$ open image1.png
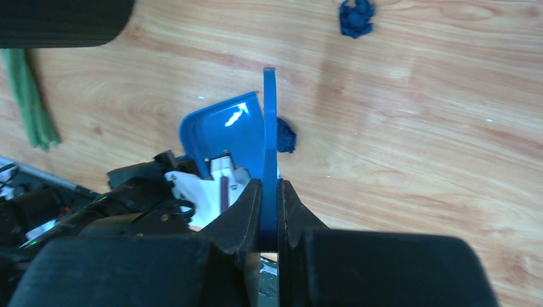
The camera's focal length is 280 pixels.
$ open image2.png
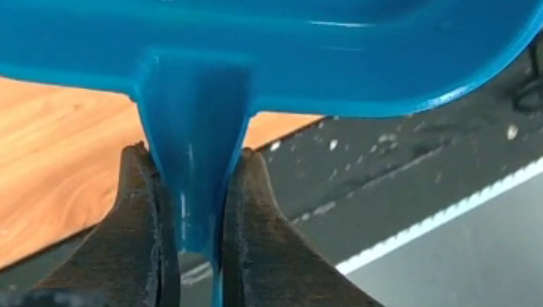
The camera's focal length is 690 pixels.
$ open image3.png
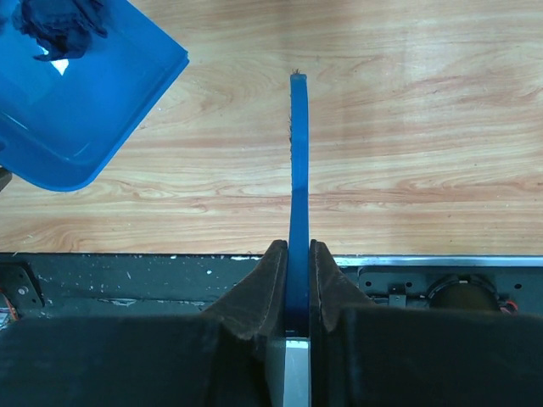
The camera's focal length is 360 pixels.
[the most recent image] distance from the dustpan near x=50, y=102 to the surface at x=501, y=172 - 13 inches
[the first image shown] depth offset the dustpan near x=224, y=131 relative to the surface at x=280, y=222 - 11 inches
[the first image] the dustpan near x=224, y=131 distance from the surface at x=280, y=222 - 12 inches
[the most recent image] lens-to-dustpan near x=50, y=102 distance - 8 inches
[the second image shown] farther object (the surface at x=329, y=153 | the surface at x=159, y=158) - the surface at x=329, y=153
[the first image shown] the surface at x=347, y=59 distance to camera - 12 inches
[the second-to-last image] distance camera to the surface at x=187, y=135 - 5 inches
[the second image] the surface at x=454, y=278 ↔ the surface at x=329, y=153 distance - 7 inches
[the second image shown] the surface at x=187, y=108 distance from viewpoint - 5 inches
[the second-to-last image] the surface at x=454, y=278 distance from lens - 23 inches
